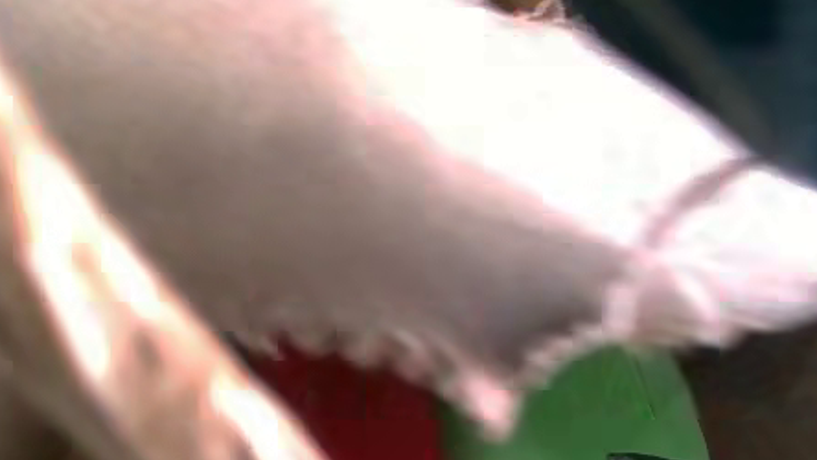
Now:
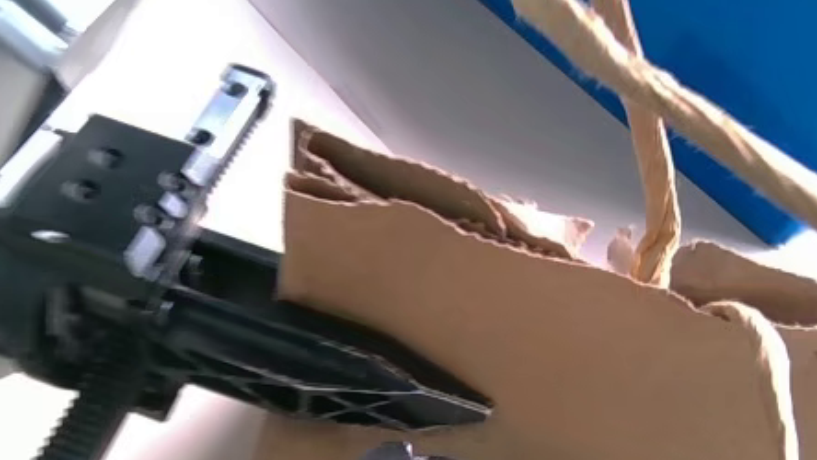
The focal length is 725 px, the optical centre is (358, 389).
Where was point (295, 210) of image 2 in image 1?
moved
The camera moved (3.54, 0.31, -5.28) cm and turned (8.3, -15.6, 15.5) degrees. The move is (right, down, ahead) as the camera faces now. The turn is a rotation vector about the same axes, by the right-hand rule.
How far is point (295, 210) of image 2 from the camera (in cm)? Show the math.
Same point in image 1: it moved, so can't triangulate
Estimated depth ≈ 14.3 cm
